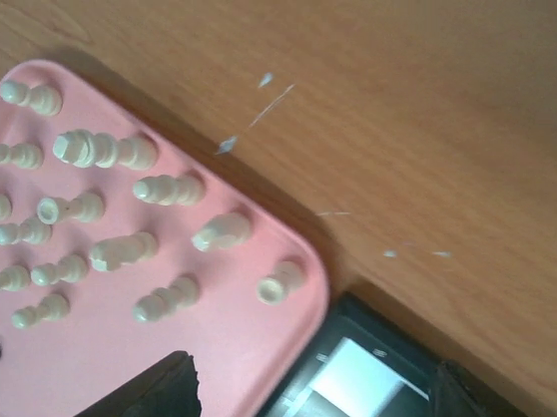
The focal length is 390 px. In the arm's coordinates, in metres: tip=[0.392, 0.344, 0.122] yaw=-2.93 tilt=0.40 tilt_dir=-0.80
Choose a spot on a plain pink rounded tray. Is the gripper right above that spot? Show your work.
Plain pink rounded tray: at (56, 368)
Going straight down, the gripper lands at: (365, 283)
Offset right in the picture: about -0.194 m
Offset up in the picture: about -0.066 m
Picture right, in the arm's axes = (cos(yaw), sin(yaw)) = (cos(-2.93), sin(-2.93)) = (-0.978, -0.210)
Picture up, in the arm's axes = (-sin(yaw), cos(yaw)) = (0.210, -0.978)
Move = offset right * picture right + offset up * picture up = -0.194 * (-0.978, -0.210) + (-0.066) * (0.210, -0.978) = (0.176, 0.105) m
Target = tip + move = (0.392, 0.344) + (0.176, 0.105) = (0.568, 0.449) m
Distance to move = sqrt(0.176^2 + 0.105^2) = 0.205 m
Lined up (within 0.02 m)? 0.205 >= 0.02, so no
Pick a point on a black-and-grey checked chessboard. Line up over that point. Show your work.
Black-and-grey checked chessboard: at (348, 416)
Going straight down, the gripper lands at: (365, 283)
Offset right in the picture: about -0.005 m
Offset up in the picture: about -0.063 m
Picture right, in the arm's axes = (cos(yaw), sin(yaw)) = (cos(-2.93), sin(-2.93)) = (-0.978, -0.210)
Picture up, in the arm's axes = (-sin(yaw), cos(yaw)) = (0.210, -0.978)
Move = offset right * picture right + offset up * picture up = -0.005 * (-0.978, -0.210) + (-0.063) * (0.210, -0.978) = (-0.008, 0.063) m
Target = tip + move = (0.392, 0.344) + (-0.008, 0.063) = (0.384, 0.407) m
Distance to move = sqrt((-0.008)^2 + 0.063^2) = 0.064 m
Lined up already (within 0.02 m)? 0.064 >= 0.02, so no
